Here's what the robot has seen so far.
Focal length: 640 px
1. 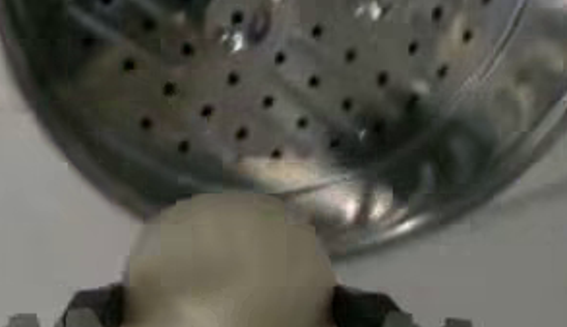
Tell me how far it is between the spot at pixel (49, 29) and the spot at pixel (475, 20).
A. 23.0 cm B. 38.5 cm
A
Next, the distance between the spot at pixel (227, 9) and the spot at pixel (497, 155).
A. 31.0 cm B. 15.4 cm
B
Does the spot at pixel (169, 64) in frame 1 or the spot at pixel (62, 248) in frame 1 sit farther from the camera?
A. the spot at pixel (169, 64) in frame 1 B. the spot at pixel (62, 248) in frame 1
B
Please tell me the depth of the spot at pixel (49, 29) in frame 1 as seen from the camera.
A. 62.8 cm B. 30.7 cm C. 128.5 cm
B
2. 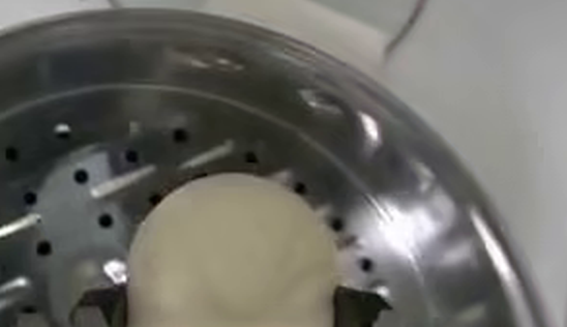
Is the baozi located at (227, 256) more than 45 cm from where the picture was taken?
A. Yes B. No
B
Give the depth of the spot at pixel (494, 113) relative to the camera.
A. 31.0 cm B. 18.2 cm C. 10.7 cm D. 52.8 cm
D
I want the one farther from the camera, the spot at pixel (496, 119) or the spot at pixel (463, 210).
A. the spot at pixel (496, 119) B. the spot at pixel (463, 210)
A
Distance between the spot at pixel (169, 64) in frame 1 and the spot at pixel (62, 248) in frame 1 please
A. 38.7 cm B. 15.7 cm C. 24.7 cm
C
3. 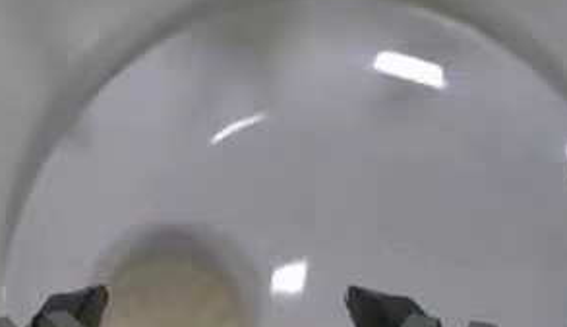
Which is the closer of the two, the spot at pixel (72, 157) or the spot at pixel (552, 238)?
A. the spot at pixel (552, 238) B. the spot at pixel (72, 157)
B
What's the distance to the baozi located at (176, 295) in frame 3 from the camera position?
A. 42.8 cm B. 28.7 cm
B
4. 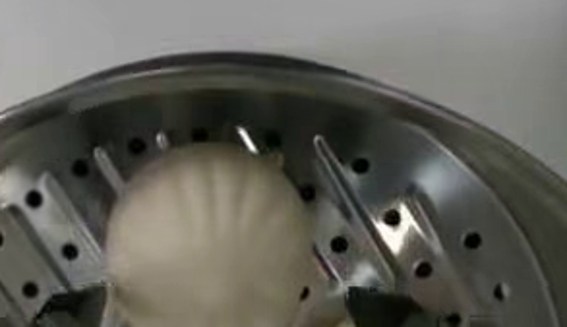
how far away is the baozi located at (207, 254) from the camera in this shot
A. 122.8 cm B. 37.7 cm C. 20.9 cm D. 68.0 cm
C
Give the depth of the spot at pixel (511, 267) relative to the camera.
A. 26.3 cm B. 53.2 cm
A
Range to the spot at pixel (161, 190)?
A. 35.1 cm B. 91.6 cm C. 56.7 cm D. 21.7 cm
D
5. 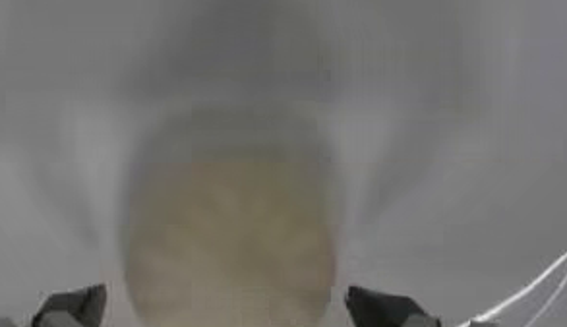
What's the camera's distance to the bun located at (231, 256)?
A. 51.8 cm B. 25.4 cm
B
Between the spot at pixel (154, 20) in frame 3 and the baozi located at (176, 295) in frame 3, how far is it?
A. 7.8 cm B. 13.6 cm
B
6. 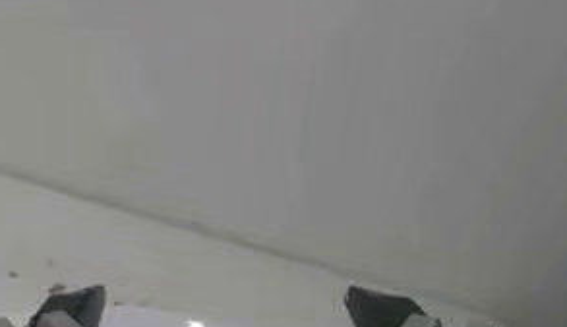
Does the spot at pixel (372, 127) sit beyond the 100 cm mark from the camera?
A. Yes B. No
B
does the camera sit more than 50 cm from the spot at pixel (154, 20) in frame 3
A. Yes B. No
B
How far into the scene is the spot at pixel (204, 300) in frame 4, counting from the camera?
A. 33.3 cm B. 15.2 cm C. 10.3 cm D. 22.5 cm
D
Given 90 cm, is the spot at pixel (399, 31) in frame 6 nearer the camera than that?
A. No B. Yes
B
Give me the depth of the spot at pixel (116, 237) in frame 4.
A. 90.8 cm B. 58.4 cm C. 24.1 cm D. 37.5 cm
C
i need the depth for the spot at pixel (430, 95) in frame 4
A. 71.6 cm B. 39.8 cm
B
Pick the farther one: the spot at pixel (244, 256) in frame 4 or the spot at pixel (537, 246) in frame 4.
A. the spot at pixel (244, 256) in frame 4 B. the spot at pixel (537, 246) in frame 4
B
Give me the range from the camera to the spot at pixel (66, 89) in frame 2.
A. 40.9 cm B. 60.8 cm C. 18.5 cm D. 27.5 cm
D
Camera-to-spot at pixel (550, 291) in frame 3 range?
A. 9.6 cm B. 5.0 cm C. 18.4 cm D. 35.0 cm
D
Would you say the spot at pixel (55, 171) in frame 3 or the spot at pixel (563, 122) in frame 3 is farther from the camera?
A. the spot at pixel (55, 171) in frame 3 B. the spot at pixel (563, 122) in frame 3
B
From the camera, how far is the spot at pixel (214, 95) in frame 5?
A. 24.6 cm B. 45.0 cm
A
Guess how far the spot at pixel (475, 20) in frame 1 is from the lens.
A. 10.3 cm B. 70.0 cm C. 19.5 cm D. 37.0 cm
D
